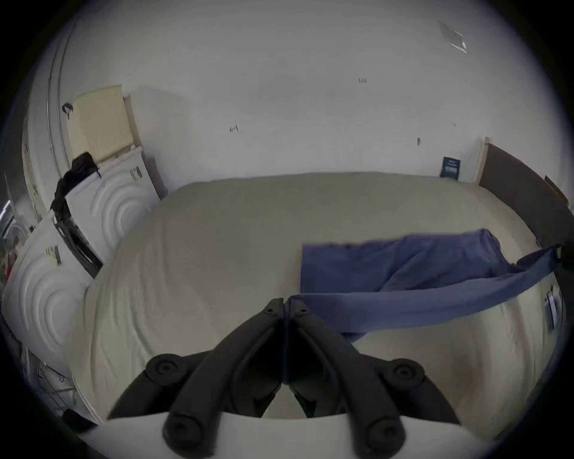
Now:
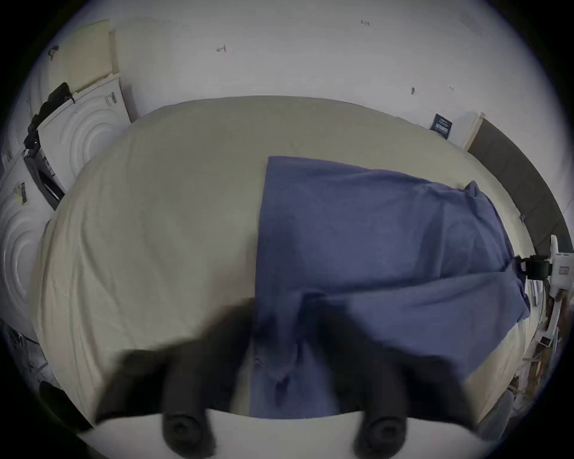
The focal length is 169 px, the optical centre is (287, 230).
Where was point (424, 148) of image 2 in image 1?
[434, 218]
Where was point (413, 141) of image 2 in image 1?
[424, 211]
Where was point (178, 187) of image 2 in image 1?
[220, 312]
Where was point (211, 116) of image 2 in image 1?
[234, 214]
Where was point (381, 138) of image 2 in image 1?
[391, 227]
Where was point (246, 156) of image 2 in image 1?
[271, 283]
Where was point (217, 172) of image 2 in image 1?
[250, 301]
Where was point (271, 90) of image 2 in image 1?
[286, 168]
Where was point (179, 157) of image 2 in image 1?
[215, 275]
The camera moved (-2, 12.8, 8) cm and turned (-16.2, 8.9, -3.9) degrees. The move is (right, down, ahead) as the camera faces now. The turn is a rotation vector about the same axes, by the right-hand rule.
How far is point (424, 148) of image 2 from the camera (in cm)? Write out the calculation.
Match in image 1: (434, 218)
Lens distortion: too large to triangulate
Depth by eye ≈ 38.6 cm
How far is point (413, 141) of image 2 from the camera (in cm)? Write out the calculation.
Match in image 1: (424, 211)
Lens distortion: too large to triangulate
Depth by eye ≈ 40.7 cm
